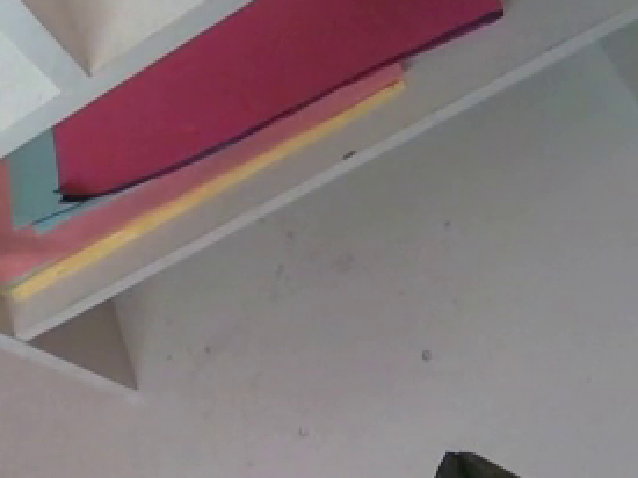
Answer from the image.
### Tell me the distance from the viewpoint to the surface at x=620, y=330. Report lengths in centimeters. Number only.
47

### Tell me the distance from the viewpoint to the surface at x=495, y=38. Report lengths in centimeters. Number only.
40

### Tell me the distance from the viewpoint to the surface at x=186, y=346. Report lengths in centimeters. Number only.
54

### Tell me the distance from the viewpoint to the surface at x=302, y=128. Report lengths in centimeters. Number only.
41

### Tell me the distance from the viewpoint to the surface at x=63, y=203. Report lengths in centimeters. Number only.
43

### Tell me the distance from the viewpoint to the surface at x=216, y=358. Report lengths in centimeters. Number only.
53

